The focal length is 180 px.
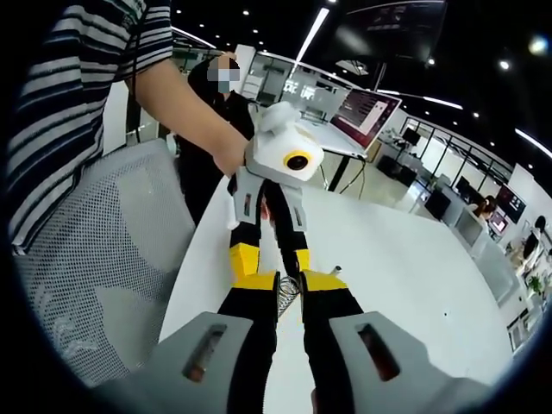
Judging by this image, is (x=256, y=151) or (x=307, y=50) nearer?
(x=256, y=151)

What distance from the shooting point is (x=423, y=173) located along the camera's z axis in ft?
13.708

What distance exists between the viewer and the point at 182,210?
0.917 ft

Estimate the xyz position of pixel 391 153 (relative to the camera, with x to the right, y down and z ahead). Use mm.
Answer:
(2977, -1231, 4334)

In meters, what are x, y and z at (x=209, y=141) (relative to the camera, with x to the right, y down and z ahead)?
(-0.107, -0.082, 0.240)

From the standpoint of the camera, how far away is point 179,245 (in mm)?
268

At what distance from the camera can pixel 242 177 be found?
19.6 centimetres

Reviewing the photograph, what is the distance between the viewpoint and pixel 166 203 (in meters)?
0.238

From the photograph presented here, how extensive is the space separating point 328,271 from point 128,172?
380mm

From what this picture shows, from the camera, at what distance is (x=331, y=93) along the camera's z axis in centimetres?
458.0

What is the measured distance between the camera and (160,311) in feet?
0.609

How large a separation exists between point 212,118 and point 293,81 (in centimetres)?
535.7

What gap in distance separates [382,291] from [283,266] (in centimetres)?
23.7

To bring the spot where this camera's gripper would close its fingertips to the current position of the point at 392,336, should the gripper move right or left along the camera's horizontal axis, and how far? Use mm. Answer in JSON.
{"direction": "right", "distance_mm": 35}

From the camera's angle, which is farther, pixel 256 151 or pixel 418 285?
pixel 418 285

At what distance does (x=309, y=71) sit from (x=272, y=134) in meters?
5.536

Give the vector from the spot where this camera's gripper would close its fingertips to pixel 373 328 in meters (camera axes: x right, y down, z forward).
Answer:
(0.030, -0.013, -0.076)

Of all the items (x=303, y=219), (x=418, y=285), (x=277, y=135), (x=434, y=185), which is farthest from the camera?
(x=434, y=185)

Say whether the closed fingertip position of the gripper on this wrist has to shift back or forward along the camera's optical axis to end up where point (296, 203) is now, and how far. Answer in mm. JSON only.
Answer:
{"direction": "forward", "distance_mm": 94}

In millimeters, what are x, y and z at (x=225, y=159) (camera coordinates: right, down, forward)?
(-78, -52, 236)

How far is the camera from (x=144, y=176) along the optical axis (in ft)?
0.636

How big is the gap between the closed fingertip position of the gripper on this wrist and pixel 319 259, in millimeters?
258

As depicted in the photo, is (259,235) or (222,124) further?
(222,124)

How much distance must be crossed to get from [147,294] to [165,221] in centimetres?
11.6

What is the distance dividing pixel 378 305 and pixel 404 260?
0.254 metres

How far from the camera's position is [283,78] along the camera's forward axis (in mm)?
4442

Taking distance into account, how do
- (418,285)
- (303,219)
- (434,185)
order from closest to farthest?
(303,219), (418,285), (434,185)
